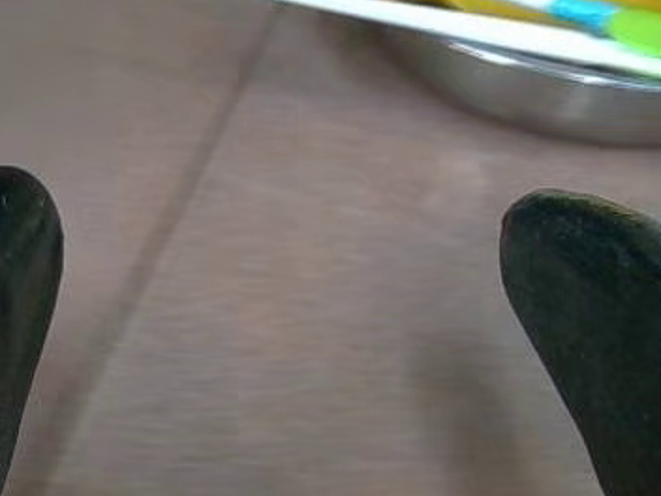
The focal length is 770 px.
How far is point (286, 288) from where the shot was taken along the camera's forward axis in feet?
0.553

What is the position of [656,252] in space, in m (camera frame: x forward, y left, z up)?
(0.083, -0.033, 0.000)

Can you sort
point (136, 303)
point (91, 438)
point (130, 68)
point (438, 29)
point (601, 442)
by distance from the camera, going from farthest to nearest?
point (130, 68) → point (438, 29) → point (136, 303) → point (91, 438) → point (601, 442)

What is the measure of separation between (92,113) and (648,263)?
172 mm

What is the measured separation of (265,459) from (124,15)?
0.190 m

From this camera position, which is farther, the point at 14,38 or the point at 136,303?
the point at 14,38

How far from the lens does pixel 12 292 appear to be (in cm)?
8.1

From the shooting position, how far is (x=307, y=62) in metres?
0.251

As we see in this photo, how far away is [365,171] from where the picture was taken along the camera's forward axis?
8.11 inches

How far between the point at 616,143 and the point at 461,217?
2.39 inches

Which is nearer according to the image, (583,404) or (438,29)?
(583,404)

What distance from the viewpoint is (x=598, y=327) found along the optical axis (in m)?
0.087

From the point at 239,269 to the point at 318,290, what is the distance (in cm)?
1.8

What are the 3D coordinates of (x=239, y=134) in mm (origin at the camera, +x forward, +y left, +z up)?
(214, 26, 32)

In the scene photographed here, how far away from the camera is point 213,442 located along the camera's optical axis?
136 millimetres

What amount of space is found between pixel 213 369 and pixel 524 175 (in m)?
0.107

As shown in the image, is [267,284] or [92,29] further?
[92,29]

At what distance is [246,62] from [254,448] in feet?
0.484

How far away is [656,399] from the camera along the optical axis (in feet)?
0.252

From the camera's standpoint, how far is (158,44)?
0.253m

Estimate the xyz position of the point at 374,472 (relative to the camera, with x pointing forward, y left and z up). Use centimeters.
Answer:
(13.6, -0.7, -3.8)

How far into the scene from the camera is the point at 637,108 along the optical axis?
0.700 ft

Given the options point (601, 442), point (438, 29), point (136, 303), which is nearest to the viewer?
point (601, 442)
